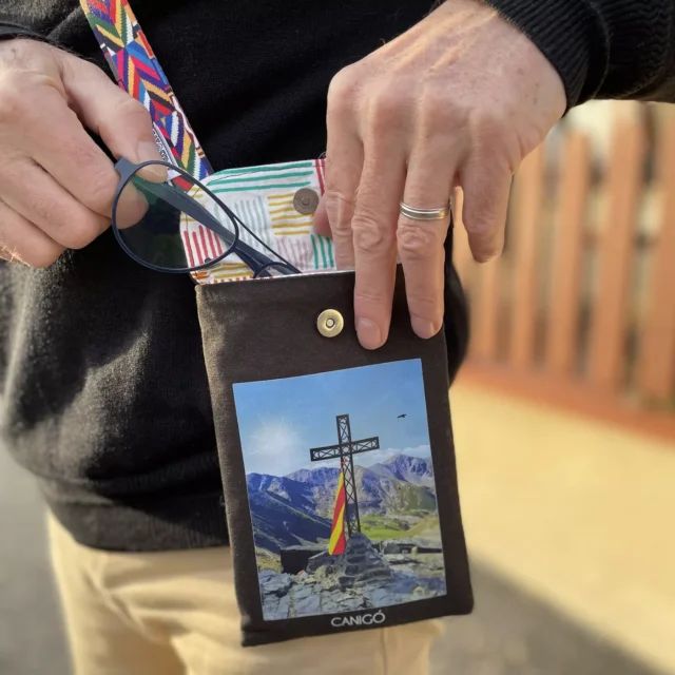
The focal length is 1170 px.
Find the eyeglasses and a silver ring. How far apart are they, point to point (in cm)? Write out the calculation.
Eyeglasses: pixel (180, 223), depth ≈ 58.1 cm
Silver ring: pixel (425, 212), depth ≈ 52.5 cm
Offset across the image ≈ 11.7 cm
Depth offset = 58.1 - 52.5 = 5.6 cm
Distance = √(offset across the image² + depth offset²) = √(11.7² + 5.6²) = 13.0 cm
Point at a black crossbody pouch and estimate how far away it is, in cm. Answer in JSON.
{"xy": [333, 459], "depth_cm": 57.6}
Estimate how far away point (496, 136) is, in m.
0.509
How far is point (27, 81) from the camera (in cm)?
55.3
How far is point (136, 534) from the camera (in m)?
0.663
